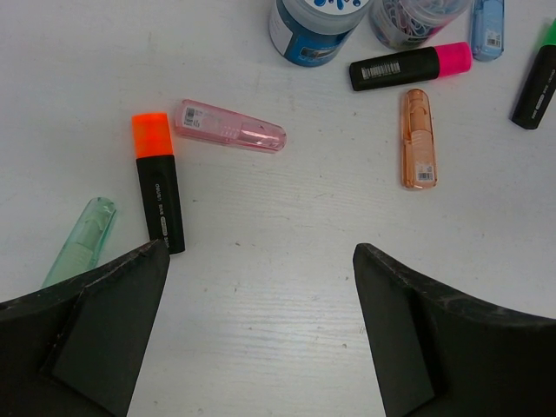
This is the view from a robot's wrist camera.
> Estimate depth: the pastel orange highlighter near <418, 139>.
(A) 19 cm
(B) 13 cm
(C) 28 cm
(C) 28 cm
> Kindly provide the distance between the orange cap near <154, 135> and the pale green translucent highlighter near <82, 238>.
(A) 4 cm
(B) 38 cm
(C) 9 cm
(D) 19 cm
(C) 9 cm
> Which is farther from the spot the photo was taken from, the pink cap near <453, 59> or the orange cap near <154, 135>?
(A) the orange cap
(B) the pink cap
(B) the pink cap
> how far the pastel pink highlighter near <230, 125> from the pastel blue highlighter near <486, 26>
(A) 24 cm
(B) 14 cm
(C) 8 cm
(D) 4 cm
(A) 24 cm
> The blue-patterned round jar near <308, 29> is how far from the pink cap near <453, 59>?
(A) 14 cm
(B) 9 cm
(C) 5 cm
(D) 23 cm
(A) 14 cm
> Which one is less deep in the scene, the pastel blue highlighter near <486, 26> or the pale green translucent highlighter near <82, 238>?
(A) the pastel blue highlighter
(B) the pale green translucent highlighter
(B) the pale green translucent highlighter
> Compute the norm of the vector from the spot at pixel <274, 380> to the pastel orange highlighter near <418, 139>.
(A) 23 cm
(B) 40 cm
(A) 23 cm
